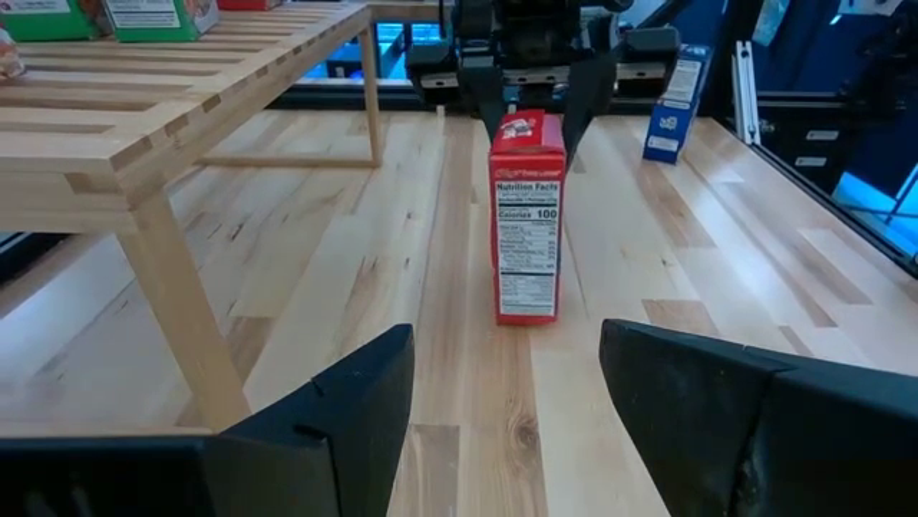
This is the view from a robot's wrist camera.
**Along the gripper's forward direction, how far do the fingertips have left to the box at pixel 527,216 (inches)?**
Roughly 7 in ahead of the tips.

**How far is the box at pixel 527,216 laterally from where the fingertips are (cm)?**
3 cm right, more or less.

